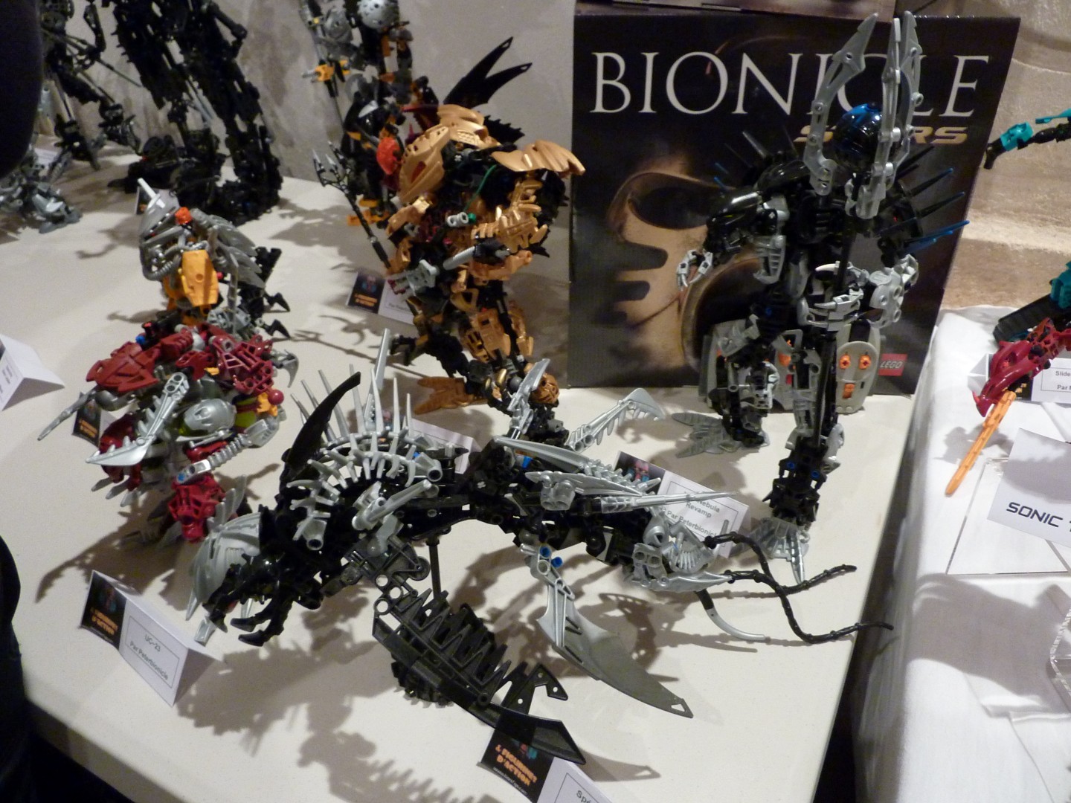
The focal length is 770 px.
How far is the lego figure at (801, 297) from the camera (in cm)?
45.2
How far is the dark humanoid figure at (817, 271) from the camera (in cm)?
45.2
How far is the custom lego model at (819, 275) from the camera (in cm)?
45.2
